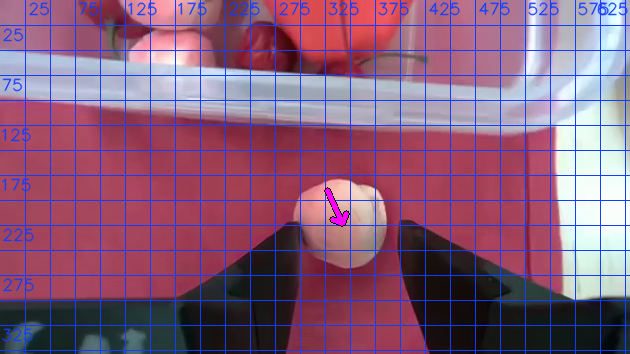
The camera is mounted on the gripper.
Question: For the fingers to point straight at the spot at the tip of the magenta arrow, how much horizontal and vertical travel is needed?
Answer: left 0.002 m, then up 0.005 m

